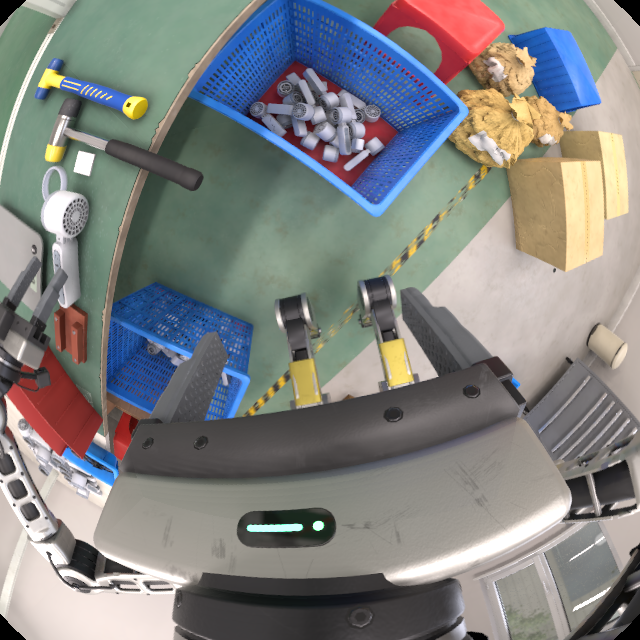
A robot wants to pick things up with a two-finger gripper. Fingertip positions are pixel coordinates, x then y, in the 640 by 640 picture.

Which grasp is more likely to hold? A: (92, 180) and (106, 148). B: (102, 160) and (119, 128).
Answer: B

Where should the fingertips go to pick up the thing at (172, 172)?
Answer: [[113, 163], [125, 132]]

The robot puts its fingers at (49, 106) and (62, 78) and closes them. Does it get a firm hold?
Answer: No

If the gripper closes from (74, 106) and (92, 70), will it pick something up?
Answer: No

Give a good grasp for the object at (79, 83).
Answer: [[68, 100], [82, 71]]

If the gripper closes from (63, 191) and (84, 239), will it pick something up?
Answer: No

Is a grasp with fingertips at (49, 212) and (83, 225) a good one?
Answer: Yes

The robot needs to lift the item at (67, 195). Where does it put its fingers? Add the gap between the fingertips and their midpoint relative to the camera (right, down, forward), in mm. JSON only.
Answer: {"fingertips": [[71, 240], [74, 187]], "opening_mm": 76, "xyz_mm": [-333, -142, 219]}

